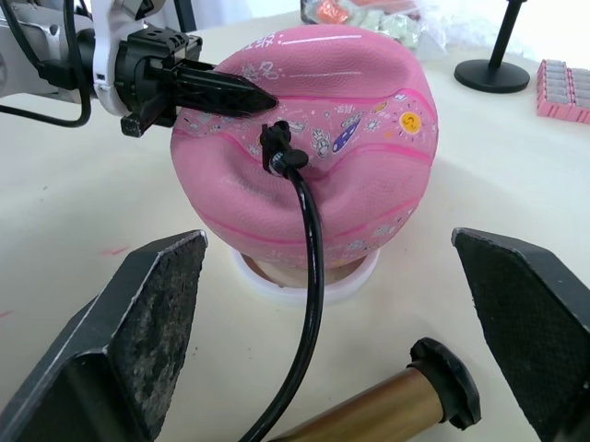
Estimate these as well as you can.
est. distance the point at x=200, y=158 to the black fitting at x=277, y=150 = 5.9 centimeters
